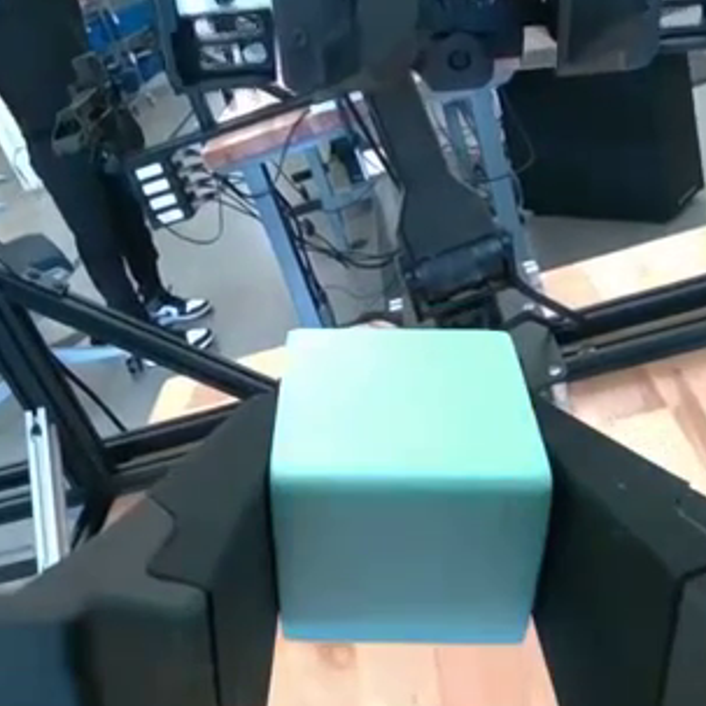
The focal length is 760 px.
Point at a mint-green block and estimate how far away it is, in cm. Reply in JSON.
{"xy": [411, 481], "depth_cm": 8.3}
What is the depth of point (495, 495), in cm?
8.3
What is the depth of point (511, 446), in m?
0.086
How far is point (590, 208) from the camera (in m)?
2.530
